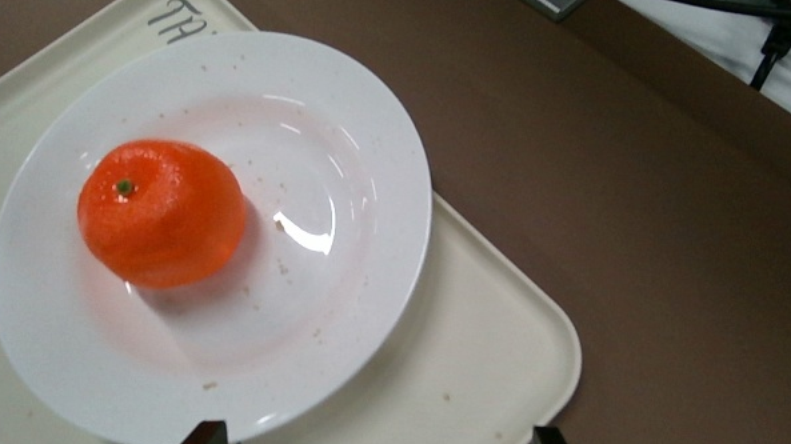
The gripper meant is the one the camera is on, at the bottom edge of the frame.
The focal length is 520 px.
Would the plate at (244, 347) remain out ahead of the end effector after it moves 23 cm forward? Write 1 for yes and 0 for no. Answer: 0
Figure out the distance from the fingertips to the orange. Measure in centimetres. Roughly is fine. Digits only. Answer: 15
Could you tell me how far to the left or right the plate is from the fingers? Measure in centimetres. Roughly is fine. Answer: left by 8
